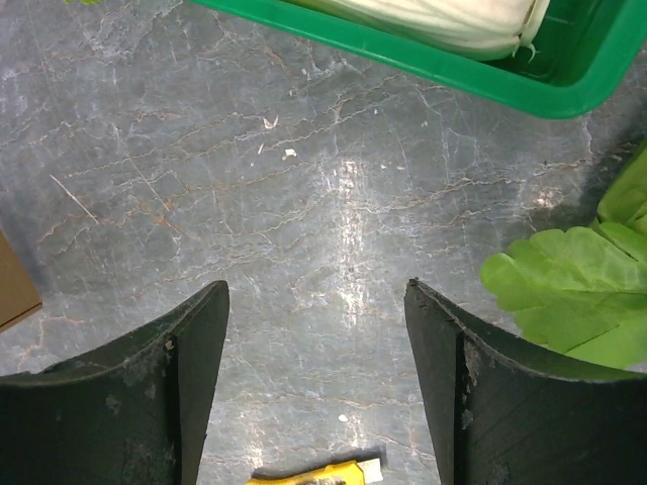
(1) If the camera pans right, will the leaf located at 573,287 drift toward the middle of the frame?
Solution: Yes
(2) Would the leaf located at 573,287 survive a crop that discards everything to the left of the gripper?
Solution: Yes
